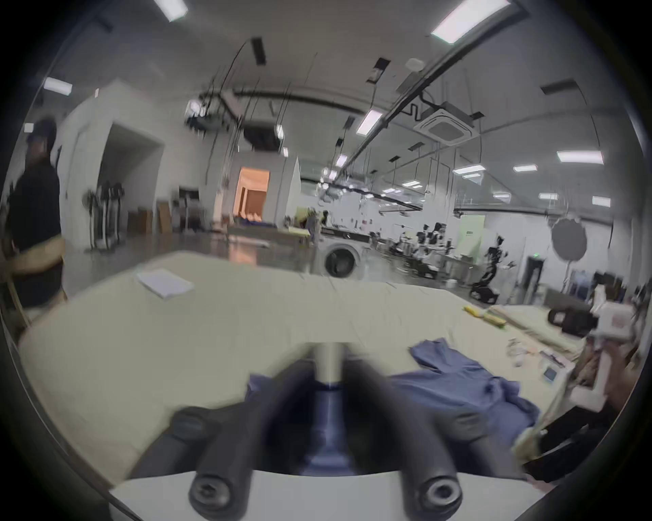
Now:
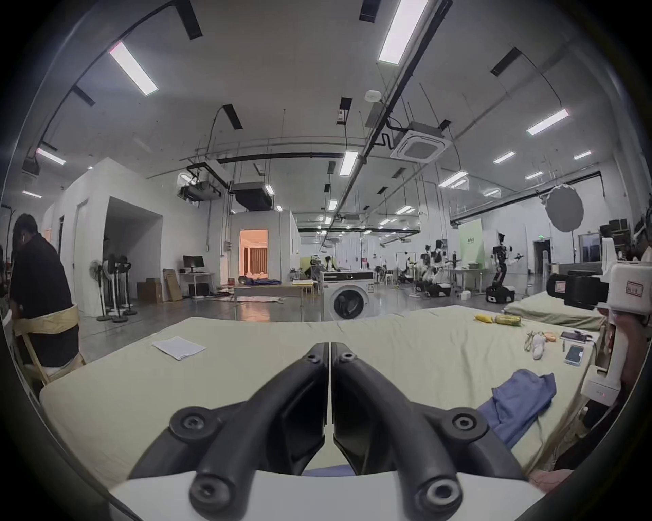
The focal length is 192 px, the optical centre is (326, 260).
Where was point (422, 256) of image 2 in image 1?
[418, 234]
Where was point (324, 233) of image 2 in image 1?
[325, 187]
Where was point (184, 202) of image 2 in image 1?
[189, 131]
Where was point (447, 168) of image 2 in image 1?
[466, 157]
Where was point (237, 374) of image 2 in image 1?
[225, 320]
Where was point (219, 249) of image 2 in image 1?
[217, 184]
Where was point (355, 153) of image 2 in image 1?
[378, 114]
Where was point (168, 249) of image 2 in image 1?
[164, 179]
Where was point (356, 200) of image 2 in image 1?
[365, 162]
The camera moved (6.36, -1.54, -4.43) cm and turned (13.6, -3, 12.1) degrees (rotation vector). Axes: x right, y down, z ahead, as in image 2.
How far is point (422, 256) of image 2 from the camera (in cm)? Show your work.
Match in image 1: (418, 234)
Lens distortion: too large to triangulate
Estimated depth ≈ 611.2 cm
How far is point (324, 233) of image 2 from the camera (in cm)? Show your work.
Match in image 1: (325, 187)
Lens distortion: small
Without the rotation = (325, 187) rotated by (-13.6, 3, -12.1) degrees = (325, 236)
Parallax in y = 236 − 233 = 3 px, too small to triangulate
Estimated depth ≈ 853.7 cm
